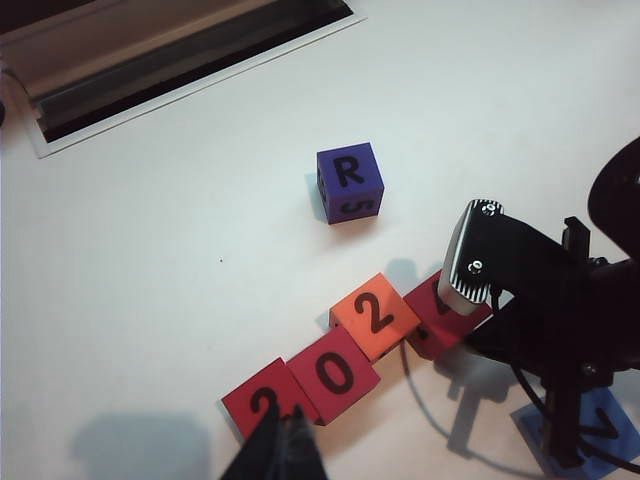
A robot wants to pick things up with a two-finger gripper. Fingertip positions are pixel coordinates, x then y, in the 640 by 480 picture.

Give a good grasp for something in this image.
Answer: [[310, 195], [384, 180]]

